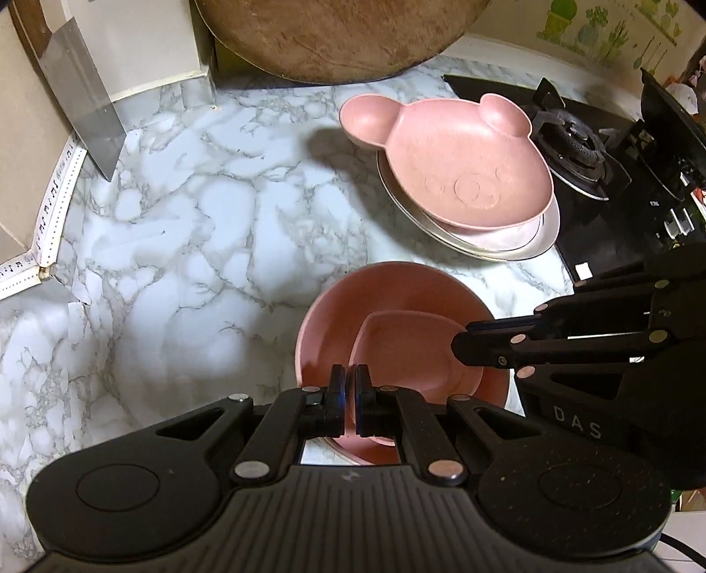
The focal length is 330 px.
For the black gas hob at x=587, y=146 and the larger round pink bowl at x=344, y=304, which is farther from the camera?
The black gas hob
Where along the depth axis is the white plate at x=521, y=245, counting from the camera? No need to be exact.
29 centimetres
what is distance of the small pink dish at x=409, y=352 to the camera
No need to be exact.
18 centimetres
is the round wooden board at x=336, y=34 closer than 20 centimetres to the camera
Reply YES or NO.
NO
Is it the case that the pink bear-shaped plate at x=462, y=163 lies farther from the camera than point x=343, y=89? Reply YES or NO.
NO
In terms of depth, which comes first from the camera: point x=450, y=365 or point x=305, y=68?
Point x=450, y=365
